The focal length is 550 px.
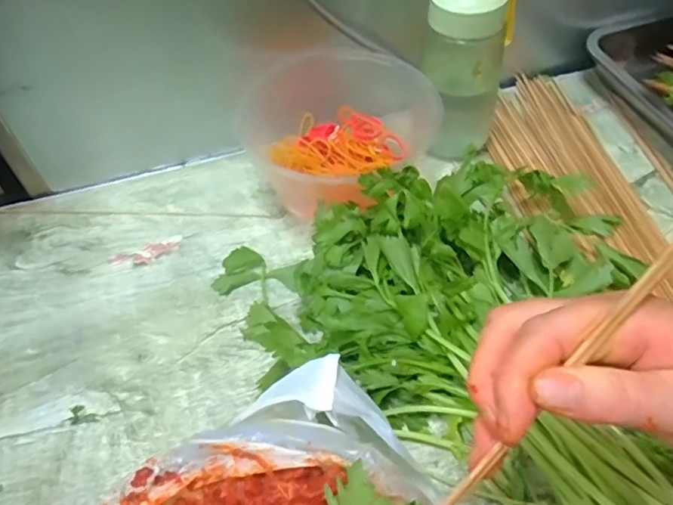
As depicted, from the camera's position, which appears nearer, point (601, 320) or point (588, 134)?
point (601, 320)

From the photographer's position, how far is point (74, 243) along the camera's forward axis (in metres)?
0.504

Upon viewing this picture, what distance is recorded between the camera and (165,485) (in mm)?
306

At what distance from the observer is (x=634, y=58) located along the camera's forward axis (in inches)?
24.89

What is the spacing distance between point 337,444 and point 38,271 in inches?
12.83

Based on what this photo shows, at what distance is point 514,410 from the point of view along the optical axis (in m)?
0.209

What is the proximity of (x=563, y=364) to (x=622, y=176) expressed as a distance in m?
0.378

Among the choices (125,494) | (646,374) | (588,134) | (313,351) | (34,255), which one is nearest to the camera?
(646,374)

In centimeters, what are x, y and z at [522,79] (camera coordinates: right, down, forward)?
(20.7, -19.2, 61.8)

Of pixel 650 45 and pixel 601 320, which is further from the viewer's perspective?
pixel 650 45

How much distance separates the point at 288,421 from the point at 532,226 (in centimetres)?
25.0

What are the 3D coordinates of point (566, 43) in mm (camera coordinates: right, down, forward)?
(259, -235, 625)

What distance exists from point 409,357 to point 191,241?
231 millimetres

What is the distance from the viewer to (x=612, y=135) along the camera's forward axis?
0.564 metres

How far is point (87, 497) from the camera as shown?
36.7 cm

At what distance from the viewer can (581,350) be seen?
0.213m

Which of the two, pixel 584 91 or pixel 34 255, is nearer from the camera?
pixel 34 255

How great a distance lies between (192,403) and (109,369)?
0.075 m

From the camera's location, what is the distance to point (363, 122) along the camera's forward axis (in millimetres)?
535

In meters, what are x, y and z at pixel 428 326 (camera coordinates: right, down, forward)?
(0.062, 0.050, 0.376)

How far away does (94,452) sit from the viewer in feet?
1.265

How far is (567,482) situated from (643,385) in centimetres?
16.0

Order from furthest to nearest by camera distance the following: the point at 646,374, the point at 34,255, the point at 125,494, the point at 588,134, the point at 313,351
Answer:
1. the point at 588,134
2. the point at 34,255
3. the point at 313,351
4. the point at 125,494
5. the point at 646,374
